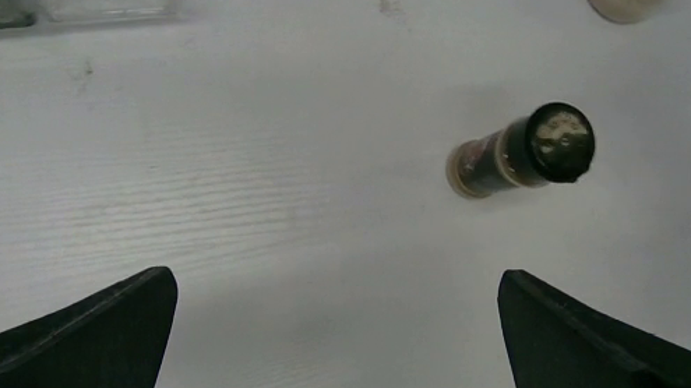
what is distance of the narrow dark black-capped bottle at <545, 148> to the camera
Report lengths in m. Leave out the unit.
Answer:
0.261
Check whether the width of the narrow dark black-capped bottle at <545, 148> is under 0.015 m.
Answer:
nope
